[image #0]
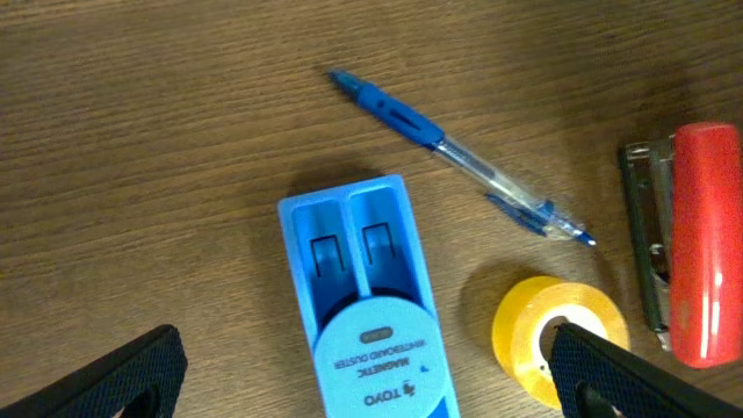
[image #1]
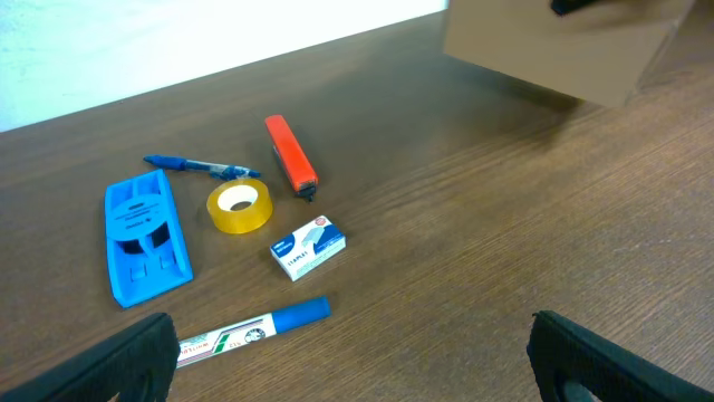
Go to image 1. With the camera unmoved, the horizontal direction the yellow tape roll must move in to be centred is right.
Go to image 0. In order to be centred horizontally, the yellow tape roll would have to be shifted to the left.
